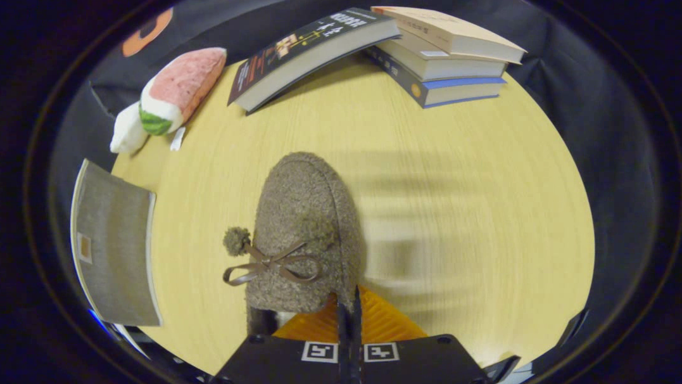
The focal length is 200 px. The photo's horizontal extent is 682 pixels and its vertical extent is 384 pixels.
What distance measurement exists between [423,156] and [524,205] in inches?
5.56

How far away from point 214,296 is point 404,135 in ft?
0.962

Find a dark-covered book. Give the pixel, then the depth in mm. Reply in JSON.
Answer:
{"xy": [309, 51], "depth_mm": 194}

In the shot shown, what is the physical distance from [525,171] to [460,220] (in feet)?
0.461

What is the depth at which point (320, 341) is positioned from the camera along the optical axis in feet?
0.224

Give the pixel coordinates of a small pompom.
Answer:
(236, 240)

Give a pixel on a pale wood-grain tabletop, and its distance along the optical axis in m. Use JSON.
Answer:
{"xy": [453, 178], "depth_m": 0.188}

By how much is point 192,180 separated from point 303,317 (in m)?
0.258

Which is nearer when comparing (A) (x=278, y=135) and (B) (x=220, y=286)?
(B) (x=220, y=286)

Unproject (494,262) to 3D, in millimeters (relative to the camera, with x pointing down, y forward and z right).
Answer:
(75, 141, 143)

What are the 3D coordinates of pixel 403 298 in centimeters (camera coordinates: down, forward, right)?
(10.0, 14.0, 5.0)

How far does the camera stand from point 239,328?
13.7 centimetres

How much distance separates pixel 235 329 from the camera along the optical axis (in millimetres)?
136

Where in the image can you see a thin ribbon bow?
[271, 267]

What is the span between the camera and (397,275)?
15.1 centimetres

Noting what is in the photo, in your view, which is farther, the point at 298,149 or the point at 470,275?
the point at 298,149

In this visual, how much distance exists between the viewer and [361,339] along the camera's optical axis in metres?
0.069

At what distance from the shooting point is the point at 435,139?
21.2 centimetres

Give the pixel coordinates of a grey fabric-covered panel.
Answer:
(113, 247)

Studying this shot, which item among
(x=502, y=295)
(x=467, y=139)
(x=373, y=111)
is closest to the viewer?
(x=502, y=295)

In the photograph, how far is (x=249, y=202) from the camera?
0.663 feet

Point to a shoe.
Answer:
[303, 222]

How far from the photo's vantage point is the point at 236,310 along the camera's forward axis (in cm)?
14.7
